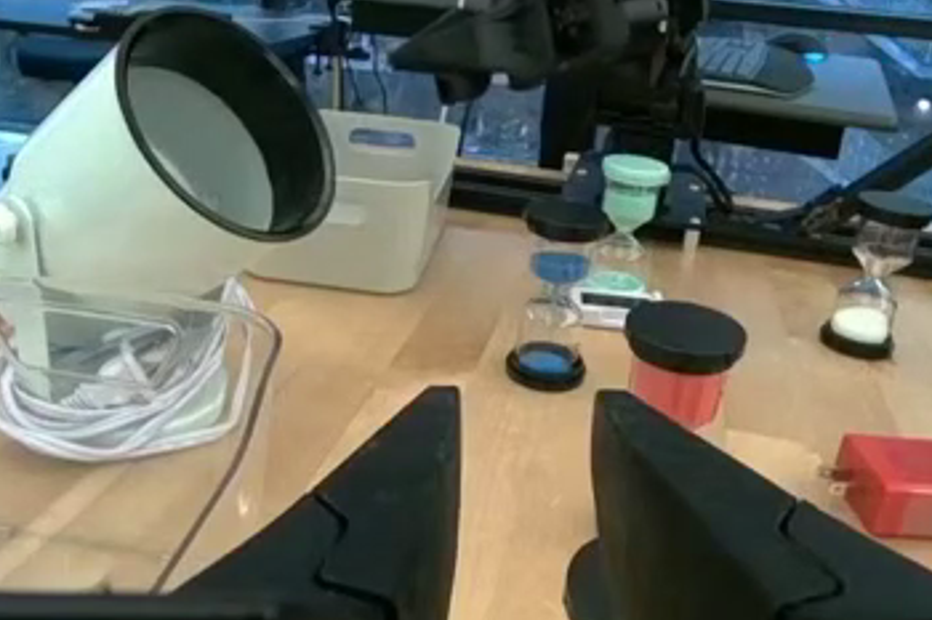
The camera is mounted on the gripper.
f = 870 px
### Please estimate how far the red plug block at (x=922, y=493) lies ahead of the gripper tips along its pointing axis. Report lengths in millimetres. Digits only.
222

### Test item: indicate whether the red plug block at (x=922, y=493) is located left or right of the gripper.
right

